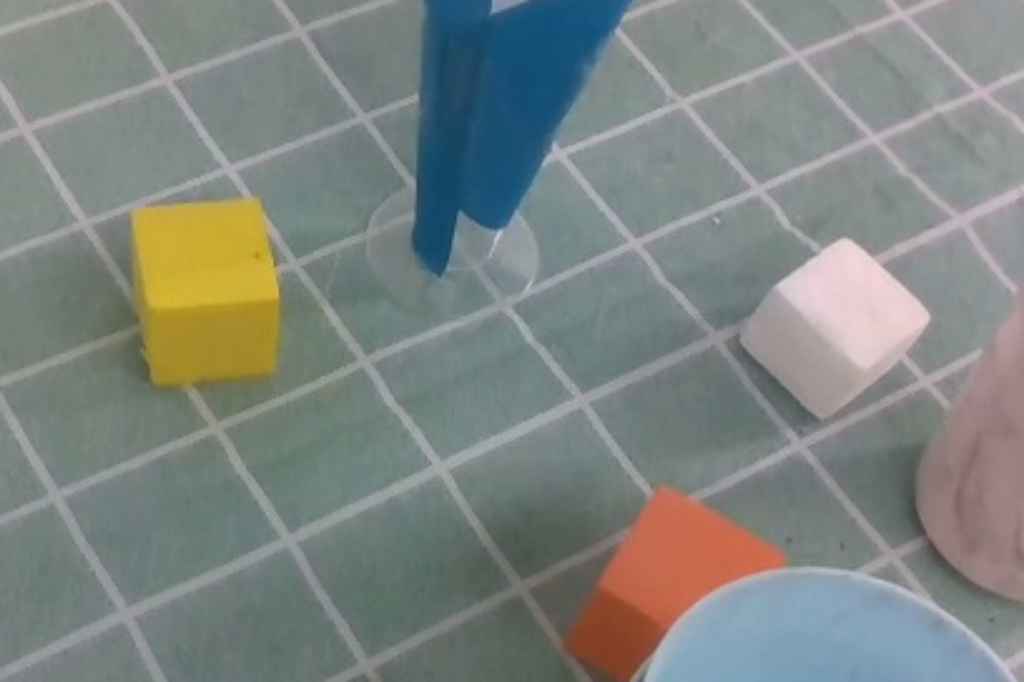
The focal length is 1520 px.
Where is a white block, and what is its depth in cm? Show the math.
Location: (834, 327)
Edges: (781, 380), (887, 274)
Size in the image = sqrt((887 - 781)^2 + (380 - 274)^2) = 150 px
Physical size ≈ 4.3 cm
Distance from the camera = focal length * physical size / size in the image = 1520 * 4.3 / 150 = 43.6 cm
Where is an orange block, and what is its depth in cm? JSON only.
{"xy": [678, 552], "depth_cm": 38.8}
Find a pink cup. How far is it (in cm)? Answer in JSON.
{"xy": [1017, 485], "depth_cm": 40.1}
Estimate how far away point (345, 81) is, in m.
0.536
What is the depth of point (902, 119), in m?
0.551
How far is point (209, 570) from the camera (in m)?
0.425
